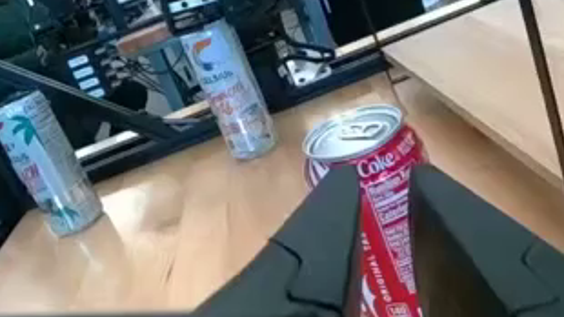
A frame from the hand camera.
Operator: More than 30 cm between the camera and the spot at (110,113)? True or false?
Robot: true
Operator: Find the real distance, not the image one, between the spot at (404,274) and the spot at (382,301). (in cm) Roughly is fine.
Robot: 2 cm
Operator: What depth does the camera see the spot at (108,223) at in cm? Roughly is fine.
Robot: 66 cm
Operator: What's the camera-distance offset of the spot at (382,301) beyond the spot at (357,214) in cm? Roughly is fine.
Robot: 23 cm
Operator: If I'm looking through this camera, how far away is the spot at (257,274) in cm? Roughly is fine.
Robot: 7 cm
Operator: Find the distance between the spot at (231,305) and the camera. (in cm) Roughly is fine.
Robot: 6 cm
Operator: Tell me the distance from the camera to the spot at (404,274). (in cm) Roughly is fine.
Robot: 30 cm
